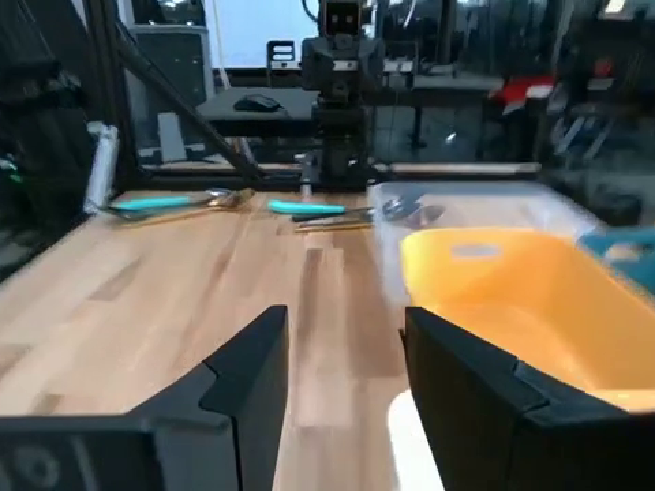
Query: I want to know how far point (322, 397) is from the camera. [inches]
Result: 12.7in
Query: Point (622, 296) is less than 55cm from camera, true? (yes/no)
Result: yes
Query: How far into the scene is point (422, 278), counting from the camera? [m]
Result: 0.406m
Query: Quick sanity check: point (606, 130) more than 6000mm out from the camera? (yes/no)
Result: no
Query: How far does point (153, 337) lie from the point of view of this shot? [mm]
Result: 380mm
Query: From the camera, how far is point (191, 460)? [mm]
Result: 42mm
